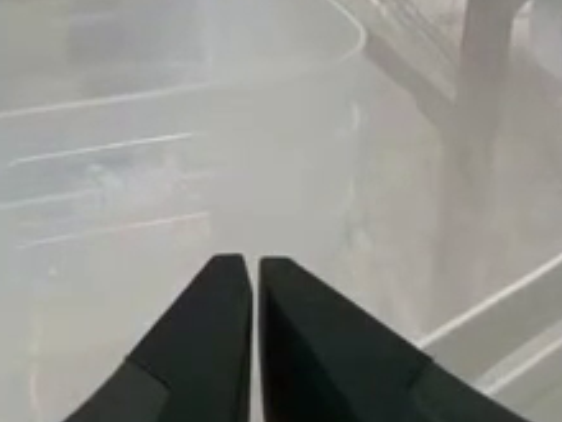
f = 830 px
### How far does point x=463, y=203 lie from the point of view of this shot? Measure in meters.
Approximately 0.368 meters.

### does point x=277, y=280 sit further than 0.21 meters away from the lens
No

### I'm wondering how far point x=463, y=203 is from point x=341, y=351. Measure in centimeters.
Around 29.9 centimeters, point to point.

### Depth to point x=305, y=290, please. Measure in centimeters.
9.4 centimeters, roughly.

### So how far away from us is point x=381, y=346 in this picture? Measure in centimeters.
I'd say 8.0 centimeters.

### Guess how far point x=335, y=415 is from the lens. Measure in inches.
I'd estimate 2.8 inches.

